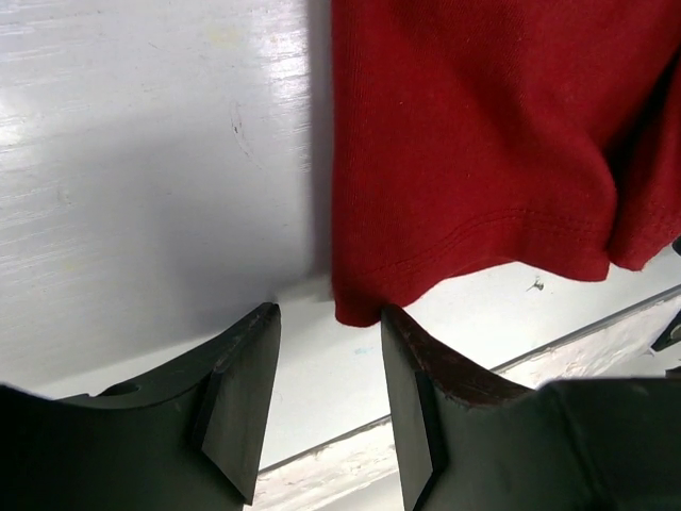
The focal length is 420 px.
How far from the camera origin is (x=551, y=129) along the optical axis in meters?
0.126

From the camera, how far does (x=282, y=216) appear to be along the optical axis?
12.3cm

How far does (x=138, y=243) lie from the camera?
0.110 meters

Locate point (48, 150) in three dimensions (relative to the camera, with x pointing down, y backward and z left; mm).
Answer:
(-23, -87, 62)

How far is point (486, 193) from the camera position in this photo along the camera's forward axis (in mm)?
143

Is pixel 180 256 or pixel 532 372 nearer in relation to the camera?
pixel 180 256

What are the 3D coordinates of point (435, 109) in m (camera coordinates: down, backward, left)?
(-0.043, -0.116, -0.026)

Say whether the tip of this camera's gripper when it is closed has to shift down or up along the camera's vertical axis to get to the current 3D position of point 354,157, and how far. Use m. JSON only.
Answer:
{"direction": "up", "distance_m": 0.045}

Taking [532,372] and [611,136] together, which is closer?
[611,136]

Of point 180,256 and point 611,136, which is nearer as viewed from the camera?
point 180,256

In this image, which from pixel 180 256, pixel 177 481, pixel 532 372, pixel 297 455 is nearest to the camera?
pixel 177 481

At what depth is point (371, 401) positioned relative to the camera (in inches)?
8.82

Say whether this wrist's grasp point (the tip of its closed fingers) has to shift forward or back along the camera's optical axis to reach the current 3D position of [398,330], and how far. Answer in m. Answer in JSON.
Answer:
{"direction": "back", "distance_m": 0.039}

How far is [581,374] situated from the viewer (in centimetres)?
34.2

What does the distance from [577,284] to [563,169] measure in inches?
4.82

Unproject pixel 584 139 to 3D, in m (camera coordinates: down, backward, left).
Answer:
(-0.039, -0.133, -0.078)

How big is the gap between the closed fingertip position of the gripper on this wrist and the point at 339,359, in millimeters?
44

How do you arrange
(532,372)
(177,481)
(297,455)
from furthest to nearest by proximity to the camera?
1. (532,372)
2. (297,455)
3. (177,481)

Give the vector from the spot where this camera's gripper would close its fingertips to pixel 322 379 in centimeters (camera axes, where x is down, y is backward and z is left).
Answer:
(3.7, -4.0, 0.4)

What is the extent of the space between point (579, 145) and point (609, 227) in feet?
0.125

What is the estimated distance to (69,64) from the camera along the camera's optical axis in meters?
0.079

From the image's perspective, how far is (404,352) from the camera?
97mm

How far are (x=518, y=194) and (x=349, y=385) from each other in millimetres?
117

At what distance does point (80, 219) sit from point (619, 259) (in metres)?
0.172

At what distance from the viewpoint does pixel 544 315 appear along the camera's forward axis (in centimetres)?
24.4

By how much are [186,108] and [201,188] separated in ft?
0.070

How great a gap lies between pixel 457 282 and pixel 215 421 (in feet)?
0.419
